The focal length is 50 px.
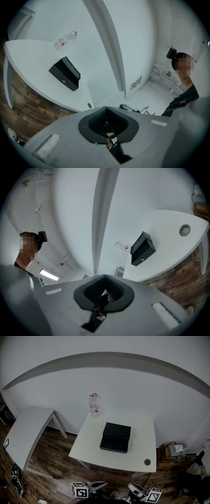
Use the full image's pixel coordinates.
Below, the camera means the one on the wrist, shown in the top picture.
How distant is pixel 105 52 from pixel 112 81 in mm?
653

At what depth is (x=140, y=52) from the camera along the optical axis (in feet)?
2.58

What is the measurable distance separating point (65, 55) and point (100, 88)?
0.89 m

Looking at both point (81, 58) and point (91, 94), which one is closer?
point (81, 58)

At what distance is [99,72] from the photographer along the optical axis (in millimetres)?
852

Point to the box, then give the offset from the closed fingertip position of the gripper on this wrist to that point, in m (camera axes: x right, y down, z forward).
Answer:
[64, 73], offset (-0.347, -0.131, 0.231)

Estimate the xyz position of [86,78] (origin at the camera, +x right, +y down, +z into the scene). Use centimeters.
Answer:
(-33.3, -7.5, 81.5)

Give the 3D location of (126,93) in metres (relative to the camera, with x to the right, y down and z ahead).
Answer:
(0.699, 0.353, 1.591)

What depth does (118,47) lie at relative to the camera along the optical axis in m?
0.59

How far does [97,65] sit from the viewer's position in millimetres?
753

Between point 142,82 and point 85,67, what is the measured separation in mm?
2168

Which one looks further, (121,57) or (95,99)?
(95,99)

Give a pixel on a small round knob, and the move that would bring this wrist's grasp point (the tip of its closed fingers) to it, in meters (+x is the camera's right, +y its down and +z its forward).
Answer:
(64, 81), offset (-0.283, -0.063, 0.164)

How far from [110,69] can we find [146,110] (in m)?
2.05

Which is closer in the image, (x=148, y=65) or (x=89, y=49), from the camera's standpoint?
(x=89, y=49)

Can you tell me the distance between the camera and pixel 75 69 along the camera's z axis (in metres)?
0.47

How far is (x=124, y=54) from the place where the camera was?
0.66m

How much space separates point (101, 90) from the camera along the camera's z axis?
1182 millimetres

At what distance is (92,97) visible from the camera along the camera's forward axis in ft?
3.84
